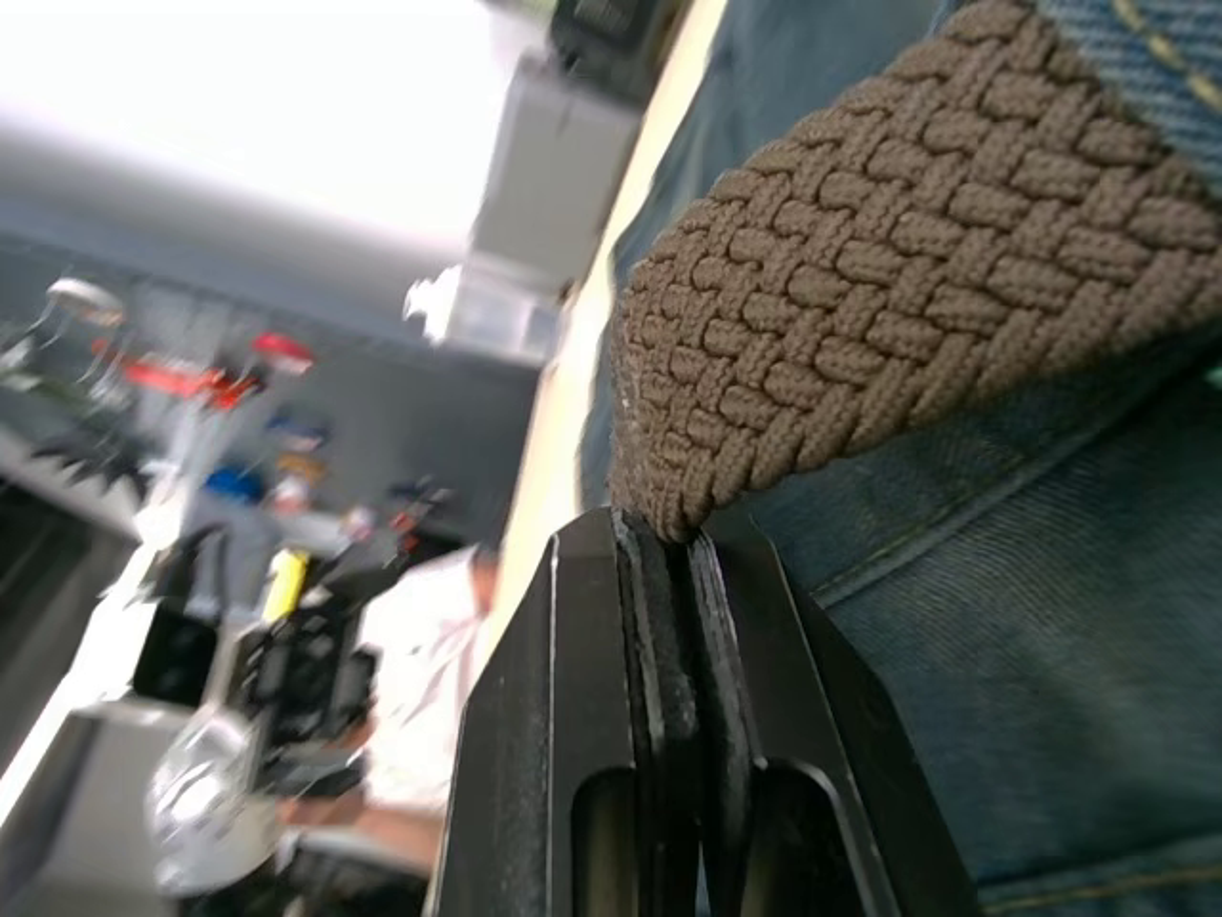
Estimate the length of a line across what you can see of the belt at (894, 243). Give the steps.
True size ≈ 5.6 cm
Edge pixels: (613, 360), (1158, 134)
Apparent size = √((1158 - 613)² + (360 - 134)²) = 590 px
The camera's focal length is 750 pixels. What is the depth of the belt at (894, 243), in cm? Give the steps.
Depth = focal length × true size / apparent size = 750 × 5.6 / 590 = 7.1 cm
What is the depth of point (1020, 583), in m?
0.124
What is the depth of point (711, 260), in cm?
8.0
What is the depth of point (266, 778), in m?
0.339
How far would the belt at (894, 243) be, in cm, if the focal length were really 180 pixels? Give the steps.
Depth = focal length × true size / apparent size = 180 × 5.6 / 590 = 1.7 cm
